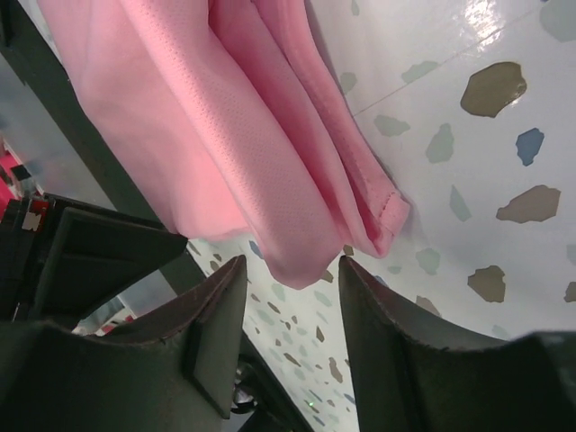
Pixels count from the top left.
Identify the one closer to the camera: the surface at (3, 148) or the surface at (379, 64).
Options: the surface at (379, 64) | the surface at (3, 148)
the surface at (379, 64)
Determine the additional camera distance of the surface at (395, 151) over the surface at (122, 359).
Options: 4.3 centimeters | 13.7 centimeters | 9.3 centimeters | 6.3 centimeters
9.3 centimeters
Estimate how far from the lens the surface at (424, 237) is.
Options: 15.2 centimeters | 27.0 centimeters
15.2 centimeters
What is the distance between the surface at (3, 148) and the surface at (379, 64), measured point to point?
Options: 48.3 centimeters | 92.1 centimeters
92.1 centimeters
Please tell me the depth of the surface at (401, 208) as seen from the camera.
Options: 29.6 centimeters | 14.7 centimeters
14.7 centimeters
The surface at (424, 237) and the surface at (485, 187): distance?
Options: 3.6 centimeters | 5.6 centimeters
3.6 centimeters
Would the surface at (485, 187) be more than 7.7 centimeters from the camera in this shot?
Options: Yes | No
Yes
